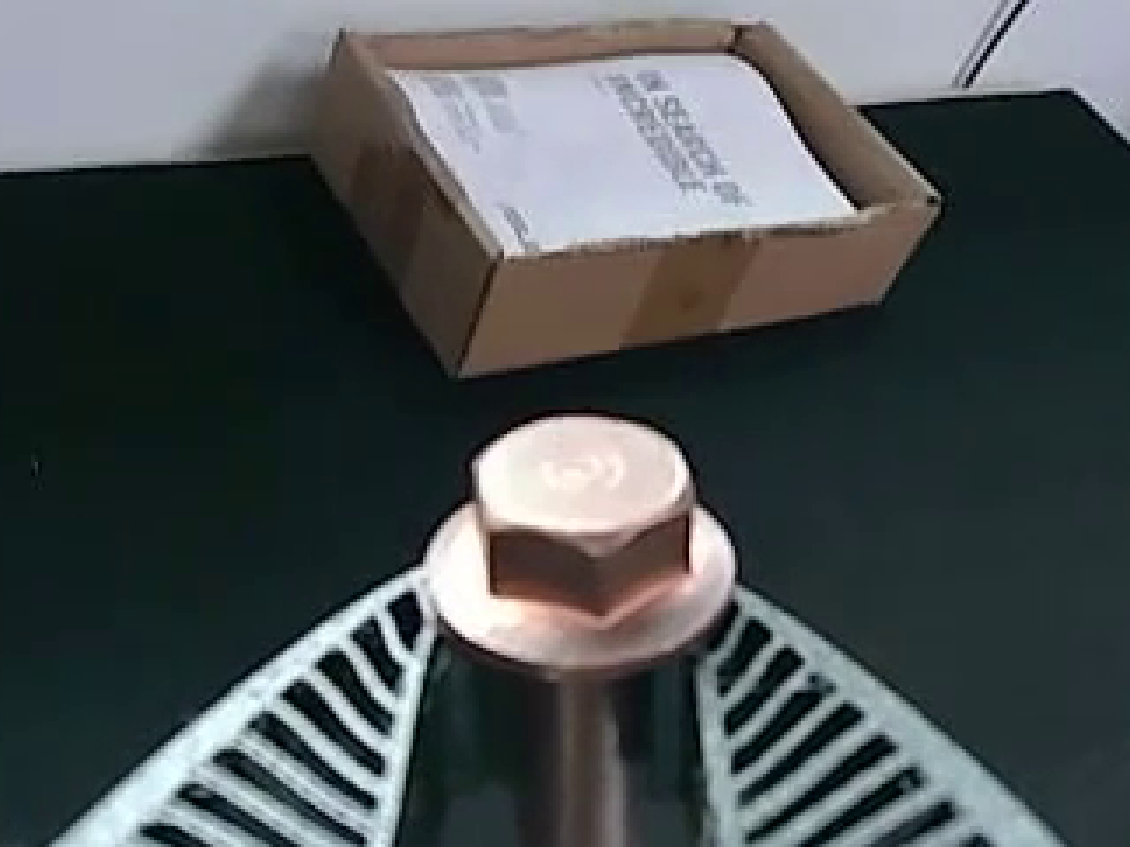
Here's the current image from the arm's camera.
### Could you estimate how far the copper bolt near [578, 575] is from the camera? Report lengths in centimetres. Tell me briefly.
About 11.2 centimeters.

### what length is the cardboard box near [495, 306]
Report lengths in centimetres. Tell me briefly.
It's 20.3 centimeters long.

### The black cloth — depth? Report lengths in centimetres. Tell me briefly.
Estimated at 41.5 centimeters.

